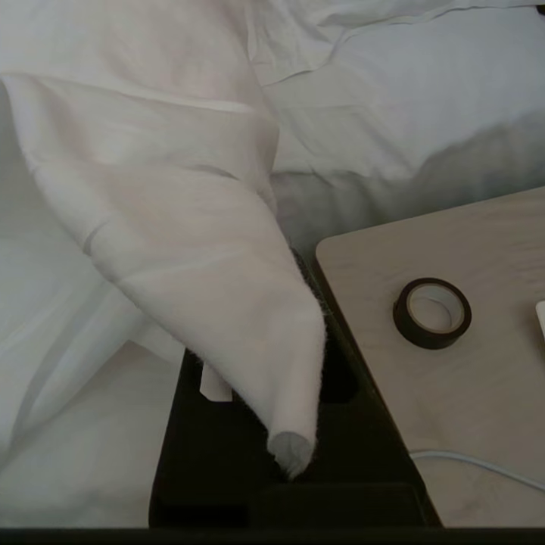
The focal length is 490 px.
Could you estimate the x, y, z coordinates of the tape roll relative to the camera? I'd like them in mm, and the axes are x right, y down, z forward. [165, 44, 375]
